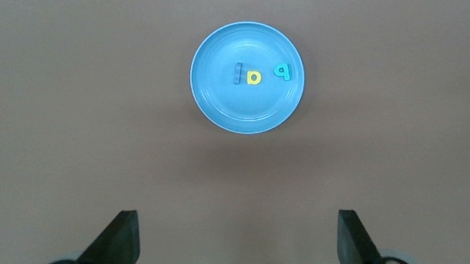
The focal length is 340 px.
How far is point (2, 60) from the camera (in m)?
0.607
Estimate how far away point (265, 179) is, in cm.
65.0
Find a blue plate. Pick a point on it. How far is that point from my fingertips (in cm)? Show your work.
Where the fingertips would meet: at (239, 217), depth ≈ 16.4 cm
Blue plate: at (247, 71), depth ≈ 60.5 cm
Forward = object depth - fingertip depth = 60.5 - 16.4 = 44.1 cm
Right of the fingertips ≈ -1.4 cm
Down from the fingertips ≈ -9.6 cm
Total distance = √(forward² + right² + down²) = √(44.1² + (-1.4)² + (-9.6)²) = 45.2 cm
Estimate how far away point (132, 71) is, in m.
0.611
